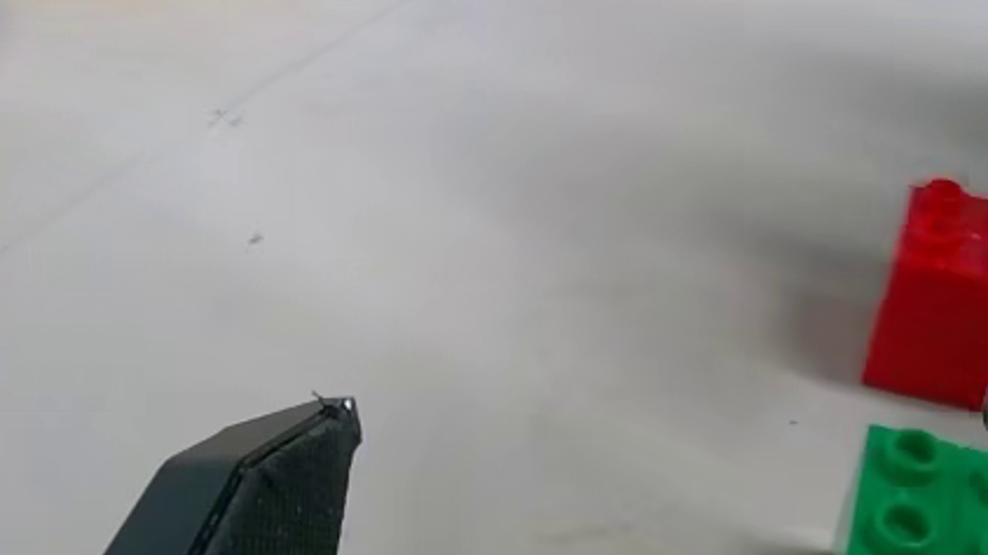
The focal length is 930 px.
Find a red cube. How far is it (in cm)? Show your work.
Location: (965, 286)
Edge pixels: (936, 402), (987, 198)
Apparent size = √((987 − 936)² + (402 − 198)²) = 210 px
True size ≈ 4.8 cm
Depth = focal length × true size / apparent size = 930 × 4.8 / 210 = 21.3 cm
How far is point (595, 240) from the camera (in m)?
0.249
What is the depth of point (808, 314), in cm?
23.2
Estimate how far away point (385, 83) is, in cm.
31.8
